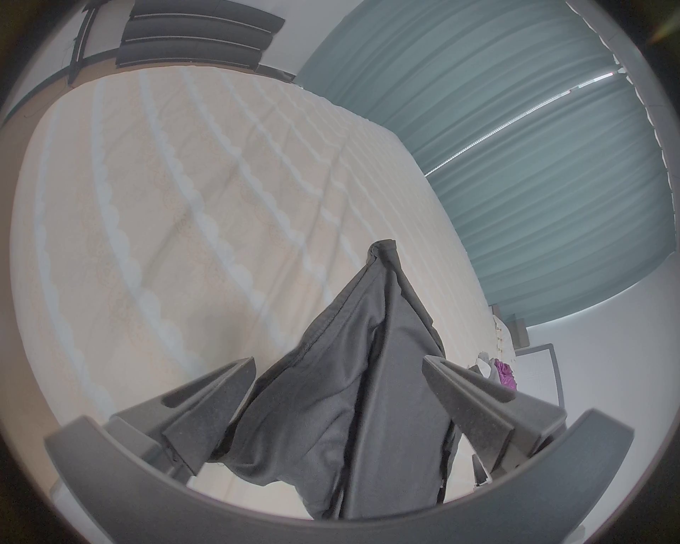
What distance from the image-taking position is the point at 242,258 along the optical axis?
157 mm

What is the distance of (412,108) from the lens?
1.03 metres

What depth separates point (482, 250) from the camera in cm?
124.3

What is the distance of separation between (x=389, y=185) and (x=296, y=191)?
0.34 m

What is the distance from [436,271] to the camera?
48.0cm

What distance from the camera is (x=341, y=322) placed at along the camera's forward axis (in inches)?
7.85

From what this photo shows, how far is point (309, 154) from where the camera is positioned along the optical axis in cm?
27.8

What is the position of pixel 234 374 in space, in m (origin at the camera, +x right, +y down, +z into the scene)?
(-0.049, 0.048, 0.072)

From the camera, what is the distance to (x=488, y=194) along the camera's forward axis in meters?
1.04

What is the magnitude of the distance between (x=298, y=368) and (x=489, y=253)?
1.66 metres

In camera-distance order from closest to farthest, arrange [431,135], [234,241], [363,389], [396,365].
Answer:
[234,241] → [363,389] → [396,365] → [431,135]

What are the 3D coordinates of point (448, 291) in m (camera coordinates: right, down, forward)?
(0.331, 0.059, 0.506)

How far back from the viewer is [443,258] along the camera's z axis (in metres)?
0.58

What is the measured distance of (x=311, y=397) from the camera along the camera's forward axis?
0.14 m

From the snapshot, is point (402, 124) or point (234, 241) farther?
point (402, 124)

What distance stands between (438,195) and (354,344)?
146.4 centimetres

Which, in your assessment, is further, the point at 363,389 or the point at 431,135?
the point at 431,135

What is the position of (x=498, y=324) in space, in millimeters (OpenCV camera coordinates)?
(1193, 396, 1083)

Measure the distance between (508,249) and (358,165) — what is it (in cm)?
147.3

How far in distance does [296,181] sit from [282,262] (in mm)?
128

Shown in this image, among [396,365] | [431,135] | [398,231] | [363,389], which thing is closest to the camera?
[363,389]

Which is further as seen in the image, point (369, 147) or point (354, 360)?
point (369, 147)

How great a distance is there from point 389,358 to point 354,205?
0.815ft
